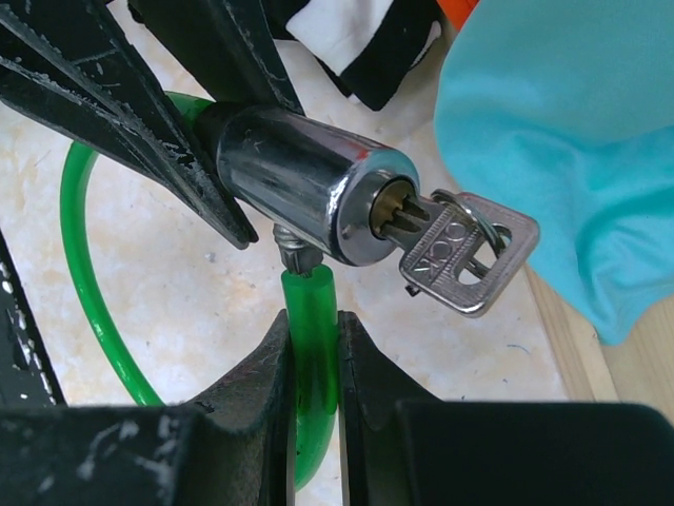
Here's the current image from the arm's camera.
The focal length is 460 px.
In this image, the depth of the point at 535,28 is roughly 212 mm.
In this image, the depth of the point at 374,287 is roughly 369 mm.
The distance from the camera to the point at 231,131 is 94 mm.
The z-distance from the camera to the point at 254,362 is 98 mm.
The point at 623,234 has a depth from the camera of 311 mm.
